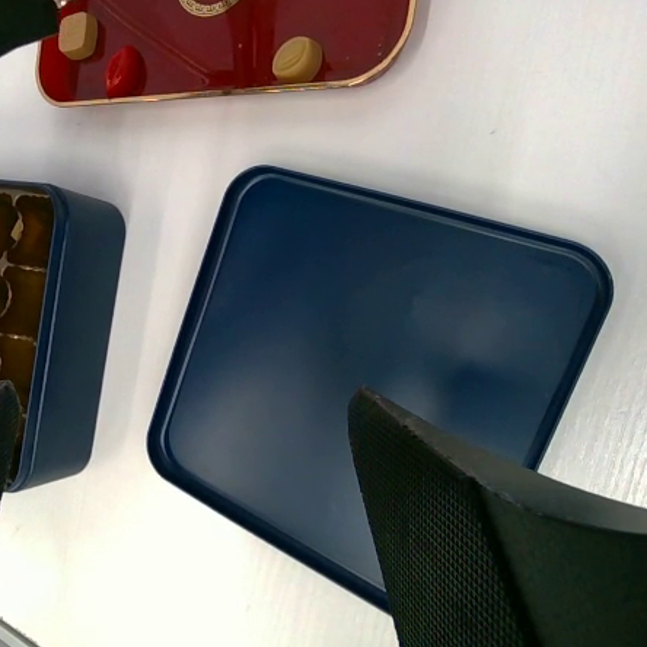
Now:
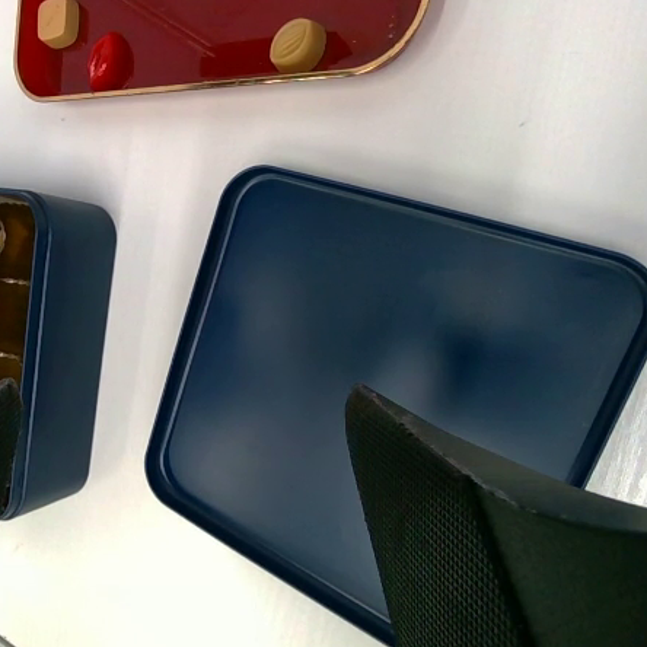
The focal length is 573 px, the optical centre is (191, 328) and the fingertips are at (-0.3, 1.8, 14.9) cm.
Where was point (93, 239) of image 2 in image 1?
[105, 232]
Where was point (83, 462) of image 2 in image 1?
[87, 442]
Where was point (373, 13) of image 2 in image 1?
[364, 34]
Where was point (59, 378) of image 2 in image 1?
[68, 359]
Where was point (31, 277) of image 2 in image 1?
[48, 263]
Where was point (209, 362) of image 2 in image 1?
[208, 350]
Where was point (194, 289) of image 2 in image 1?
[196, 282]
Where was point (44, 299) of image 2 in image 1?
[59, 284]
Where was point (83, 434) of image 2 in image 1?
[88, 416]
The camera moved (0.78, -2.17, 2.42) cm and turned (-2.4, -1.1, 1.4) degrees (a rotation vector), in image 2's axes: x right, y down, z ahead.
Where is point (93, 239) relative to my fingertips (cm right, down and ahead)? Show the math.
In image 1: (105, 232)
Lens distortion: small
With the camera's turn undone = (105, 232) rotated by (2.4, 1.1, -1.4) degrees = (113, 209)
Parallax in y = 209 - 239 = -30 px
Pixels from centre = 209 - 328 = -119 px
Depth = (focal length · move down - pixels from centre · move ahead) / parallax = (573 · (-2.17) - (-119) · 2.42) / (-30) = (-1243.41 - (-287.98)) / (-30) = -955.43 / (-30) = 31.8 cm
Right of the camera = (x - centre x) · depth / focal length = (93 - 191) · 31.8 / 573 = -5.4 cm
Down from the camera = (y - centre y) · depth / focal length = (239 - 328) · 31.8 / 573 = -4.9 cm
Offset = (right, down, depth) - fingertips = (-5.4, -4.9, 31.8) - (-0.3, 1.8, 14.9) = (-5.1, -6.7, 16.9) cm
Between the fingers? no
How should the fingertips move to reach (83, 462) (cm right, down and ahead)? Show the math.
In image 1: (87, 442)
Lens distortion: small
With the camera's turn undone = (87, 442) rotated by (2.4, 1.1, -1.4) degrees = (102, 419)
Parallax in y = 419 - 462 = -43 px
Pixels from centre = 419 - 328 = 91 px
Depth = (focal length · move down - pixels from centre · move ahead) / parallax = (573 · (-2.17) - 91 · 2.42) / (-43) = (-1243.41 - 220.22) / (-43) = -1463.63 / (-43) = 34.0 cm
Right of the camera = (x - centre x) · depth / focal length = (83 - 191) · 34.0 / 573 = -6.4 cm
Down from the camera = (y - centre y) · depth / focal length = (462 - 328) · 34.0 / 573 = 8.0 cm
Offset = (right, down, depth) - fingertips = (-6.4, 8.0, 34.0) - (-0.3, 1.8, 14.9) = (-6.1, 6.2, 19.1) cm
Between the fingers? no
